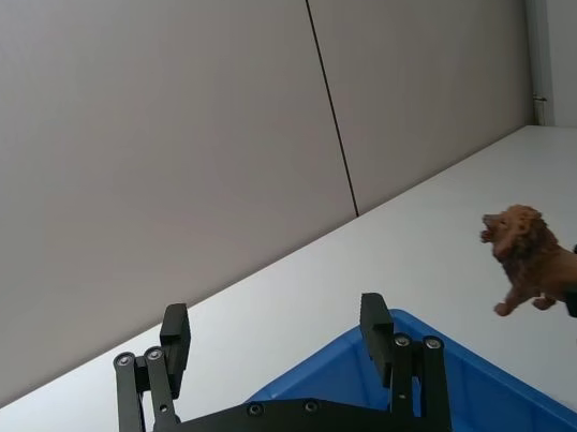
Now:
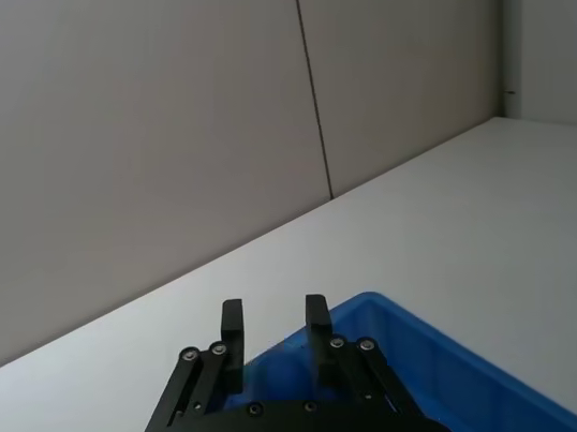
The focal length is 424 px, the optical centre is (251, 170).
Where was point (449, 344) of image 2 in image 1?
[480, 364]
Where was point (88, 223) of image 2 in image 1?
[111, 246]
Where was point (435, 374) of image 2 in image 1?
[468, 397]
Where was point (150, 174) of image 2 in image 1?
[171, 195]
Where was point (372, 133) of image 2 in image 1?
[397, 147]
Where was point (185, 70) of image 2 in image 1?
[202, 91]
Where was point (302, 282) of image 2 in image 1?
[328, 301]
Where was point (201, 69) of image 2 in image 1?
[218, 90]
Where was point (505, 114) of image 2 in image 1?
[539, 122]
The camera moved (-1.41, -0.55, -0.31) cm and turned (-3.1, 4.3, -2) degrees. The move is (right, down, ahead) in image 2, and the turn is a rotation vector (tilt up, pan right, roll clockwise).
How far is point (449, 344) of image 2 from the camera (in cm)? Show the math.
In image 1: (480, 364)
Lens distortion: small
Without the rotation = (480, 364) rotated by (3.1, -4.3, 2) degrees = (430, 337)
Parallax in x = 430 - 449 = -19 px
Pixels from centre = 430 - 251 = 179 px
Depth = (focal length * move right - pixels from centre * move ahead) / parallax = (424 * (-1.41) - 179 * (-0.31)) / (-19) = (-597.84 - (-55.49)) / (-19) = -542.35 / (-19) = 28.5 cm
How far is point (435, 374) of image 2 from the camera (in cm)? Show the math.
In image 1: (468, 397)
Lens distortion: small
Without the rotation = (468, 397) rotated by (3.1, -4.3, 2) degrees = (417, 368)
Parallax in x = 417 - 435 = -18 px
Pixels from centre = 417 - 251 = 166 px
Depth = (focal length * move right - pixels from centre * move ahead) / parallax = (424 * (-1.41) - 166 * (-0.31)) / (-18) = (-597.84 - (-51.46)) / (-18) = -546.38 / (-18) = 30.4 cm
